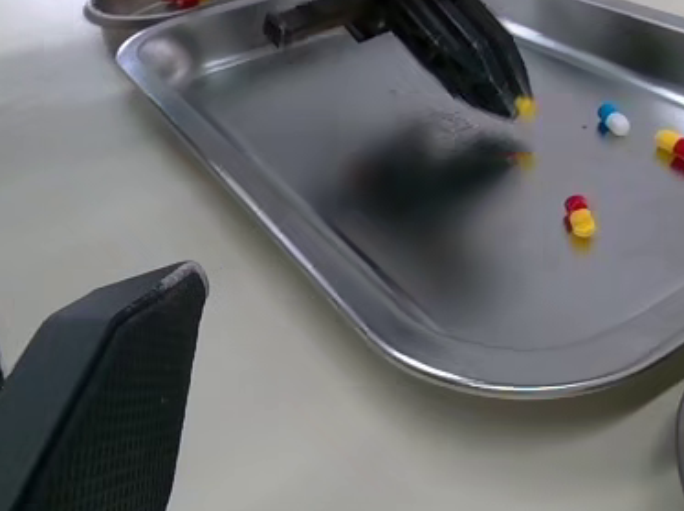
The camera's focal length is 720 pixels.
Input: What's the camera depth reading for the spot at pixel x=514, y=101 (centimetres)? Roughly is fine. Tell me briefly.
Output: I'd say 28 cm.
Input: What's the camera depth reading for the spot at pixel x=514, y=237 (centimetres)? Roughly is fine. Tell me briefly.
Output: I'd say 23 cm.
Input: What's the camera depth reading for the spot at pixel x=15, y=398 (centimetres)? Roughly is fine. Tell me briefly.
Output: I'd say 7 cm.
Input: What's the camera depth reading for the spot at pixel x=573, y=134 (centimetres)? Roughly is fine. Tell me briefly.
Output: I'd say 28 cm.
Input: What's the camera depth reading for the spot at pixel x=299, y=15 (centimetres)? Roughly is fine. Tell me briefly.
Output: I'd say 27 cm.
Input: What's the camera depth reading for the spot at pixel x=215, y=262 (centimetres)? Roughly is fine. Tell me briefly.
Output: I'd say 25 cm.
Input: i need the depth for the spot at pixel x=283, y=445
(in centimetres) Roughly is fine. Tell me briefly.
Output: 18 cm.
